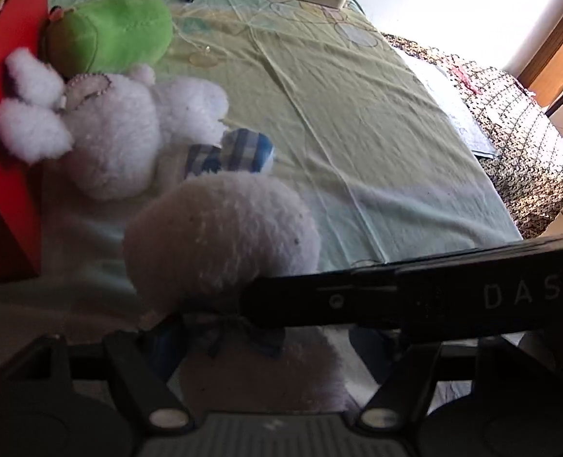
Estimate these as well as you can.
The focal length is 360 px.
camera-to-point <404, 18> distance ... 77.5 cm
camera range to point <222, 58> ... 33.0 cm
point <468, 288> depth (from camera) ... 8.0 cm
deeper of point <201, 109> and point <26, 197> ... Point <201, 109>
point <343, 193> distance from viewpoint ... 27.4 cm
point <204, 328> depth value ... 12.3 cm
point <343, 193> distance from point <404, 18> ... 76.3 cm
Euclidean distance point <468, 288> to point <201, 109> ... 19.2 cm
